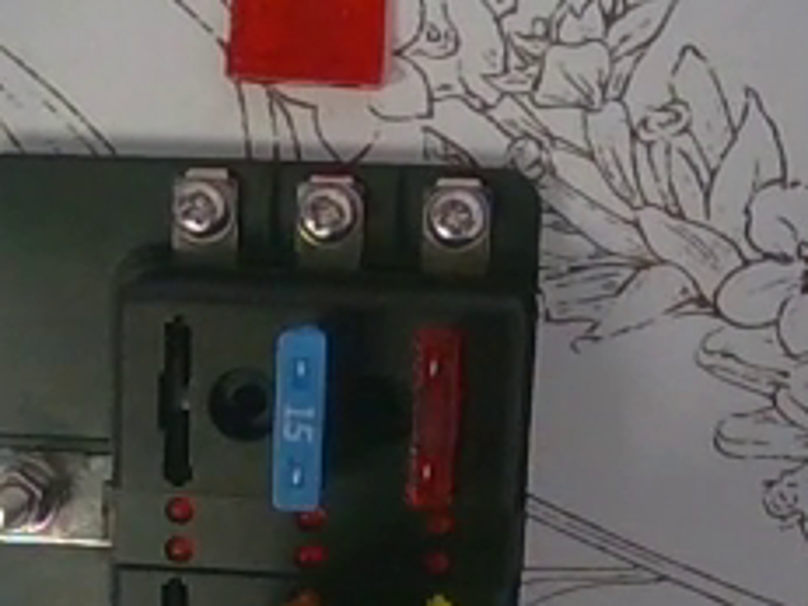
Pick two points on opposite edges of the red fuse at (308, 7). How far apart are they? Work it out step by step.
Actual size ≈ 1.9 cm
Opposite edges: (232, 7), (390, 7)
Size in the image = 390 − 232 = 158 px
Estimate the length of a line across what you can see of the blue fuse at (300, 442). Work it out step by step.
Actual size ≈ 2.0 cm
Opposite edges: (300, 327), (300, 509)
Size in the image = 509 − 327 = 182 px
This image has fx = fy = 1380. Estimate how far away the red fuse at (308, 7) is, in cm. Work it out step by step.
Distance from the camera = focal length × actual size ÷ size in the image = 1380 × 1.9 ÷ 158 = 16.6 cm
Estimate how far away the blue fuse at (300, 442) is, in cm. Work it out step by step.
Distance from the camera = focal length × actual size ÷ size in the image = 1380 × 2.0 ÷ 182 = 15.2 cm
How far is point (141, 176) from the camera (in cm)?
16.9
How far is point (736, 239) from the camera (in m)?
0.167
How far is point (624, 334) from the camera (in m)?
0.170
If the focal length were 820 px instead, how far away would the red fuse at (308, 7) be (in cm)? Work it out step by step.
Distance from the camera = focal length × actual size ÷ size in the image = 820 × 1.9 ÷ 158 = 9.9 cm
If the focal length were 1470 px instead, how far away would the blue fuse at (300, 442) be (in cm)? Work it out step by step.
Distance from the camera = focal length × actual size ÷ size in the image = 1470 × 2.0 ÷ 182 = 16.2 cm
